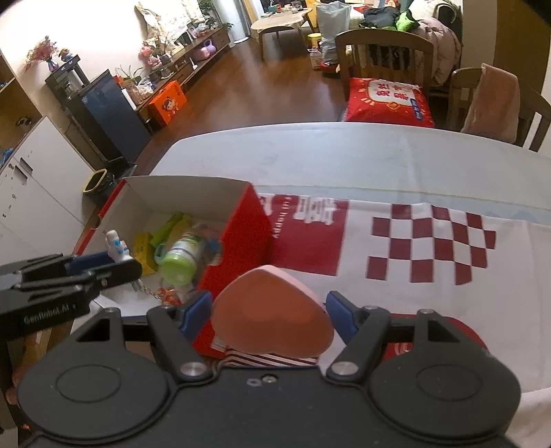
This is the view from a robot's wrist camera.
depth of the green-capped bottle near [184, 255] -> About 310 mm.
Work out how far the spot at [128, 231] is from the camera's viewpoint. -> About 445 mm.
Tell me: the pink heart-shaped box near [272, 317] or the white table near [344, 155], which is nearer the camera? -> The pink heart-shaped box.
